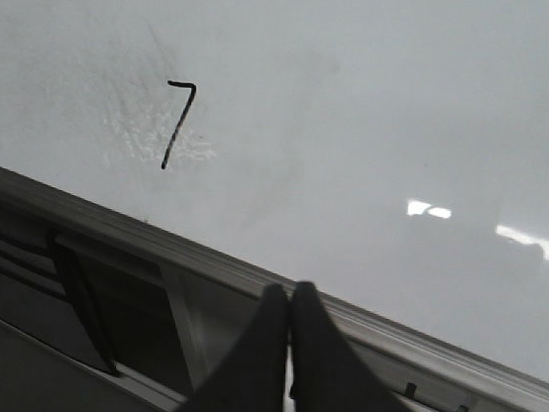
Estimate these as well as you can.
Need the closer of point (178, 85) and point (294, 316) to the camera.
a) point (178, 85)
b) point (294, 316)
b

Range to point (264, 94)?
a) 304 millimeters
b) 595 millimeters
a

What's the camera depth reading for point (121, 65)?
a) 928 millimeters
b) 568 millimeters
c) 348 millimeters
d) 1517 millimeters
c

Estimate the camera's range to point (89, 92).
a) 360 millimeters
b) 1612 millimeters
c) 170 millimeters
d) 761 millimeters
a

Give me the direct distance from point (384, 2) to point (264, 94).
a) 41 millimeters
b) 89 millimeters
b

